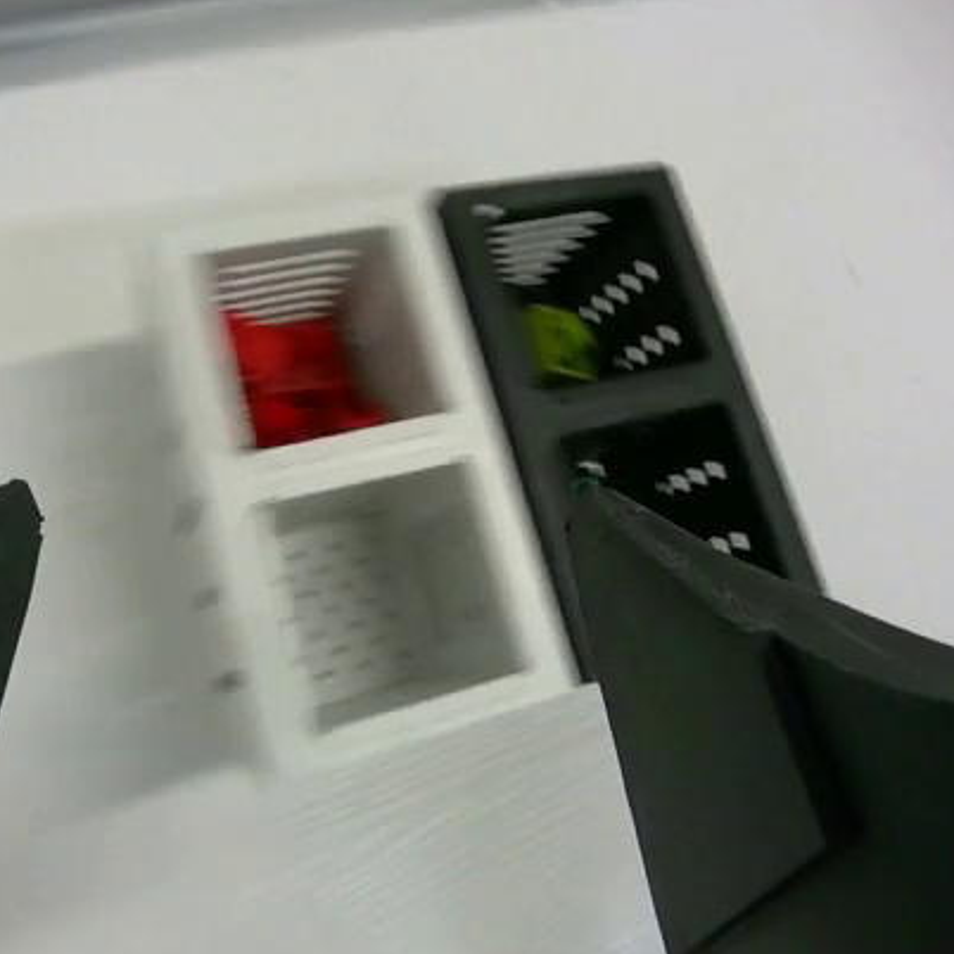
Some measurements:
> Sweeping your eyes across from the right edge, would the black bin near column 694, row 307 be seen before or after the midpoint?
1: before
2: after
1: before
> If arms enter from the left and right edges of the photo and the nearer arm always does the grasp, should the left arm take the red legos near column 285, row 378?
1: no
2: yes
2: yes
